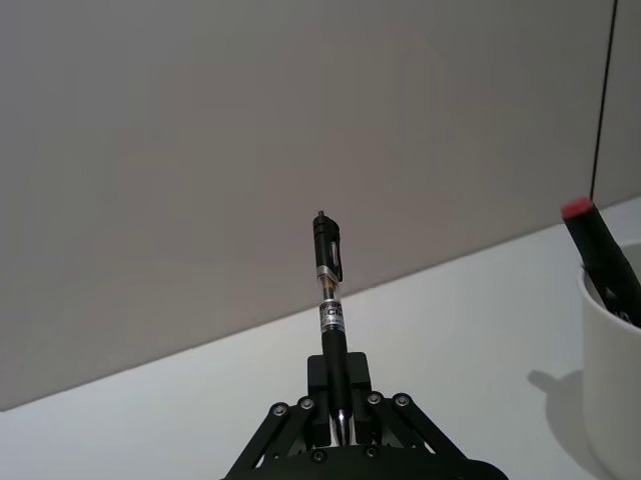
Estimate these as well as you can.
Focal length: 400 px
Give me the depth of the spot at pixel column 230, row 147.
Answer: 0.317 m
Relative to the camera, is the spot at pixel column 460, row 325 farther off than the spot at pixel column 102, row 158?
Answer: yes
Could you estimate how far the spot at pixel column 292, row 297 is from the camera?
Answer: 0.383 m
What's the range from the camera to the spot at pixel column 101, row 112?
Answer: 0.282 m
